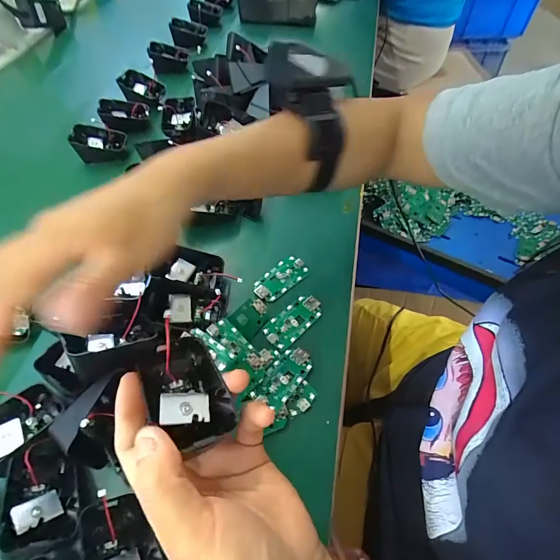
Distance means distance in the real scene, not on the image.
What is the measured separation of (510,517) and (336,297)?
9.38 inches

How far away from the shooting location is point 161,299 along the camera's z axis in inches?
12.88

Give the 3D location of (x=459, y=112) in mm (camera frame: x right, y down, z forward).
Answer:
(137, -127, 261)

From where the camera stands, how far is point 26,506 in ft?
0.789

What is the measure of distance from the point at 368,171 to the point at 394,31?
946mm

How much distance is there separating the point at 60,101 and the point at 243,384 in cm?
88.3

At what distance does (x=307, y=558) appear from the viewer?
0.173m

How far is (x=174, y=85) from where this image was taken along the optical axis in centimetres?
59.9

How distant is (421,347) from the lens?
48.3 centimetres

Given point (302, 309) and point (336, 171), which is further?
point (302, 309)

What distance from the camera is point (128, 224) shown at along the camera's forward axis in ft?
0.614

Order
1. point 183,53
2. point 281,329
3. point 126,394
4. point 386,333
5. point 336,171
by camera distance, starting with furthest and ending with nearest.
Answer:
point 183,53 → point 386,333 → point 281,329 → point 336,171 → point 126,394

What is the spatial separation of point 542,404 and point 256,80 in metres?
0.475

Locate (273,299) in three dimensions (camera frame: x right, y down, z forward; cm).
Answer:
(-0.7, 2.0, 35.6)

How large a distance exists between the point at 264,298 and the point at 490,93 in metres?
0.253

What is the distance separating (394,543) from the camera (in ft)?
1.151

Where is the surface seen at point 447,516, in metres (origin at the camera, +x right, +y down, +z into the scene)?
(0.129, 0.181, 0.263)

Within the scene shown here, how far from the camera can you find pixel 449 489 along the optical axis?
27.4cm

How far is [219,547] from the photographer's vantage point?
14.6cm

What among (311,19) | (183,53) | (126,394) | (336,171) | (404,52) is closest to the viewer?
(126,394)

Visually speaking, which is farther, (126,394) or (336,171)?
(336,171)

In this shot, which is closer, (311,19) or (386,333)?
(386,333)

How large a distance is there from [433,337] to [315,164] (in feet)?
1.097
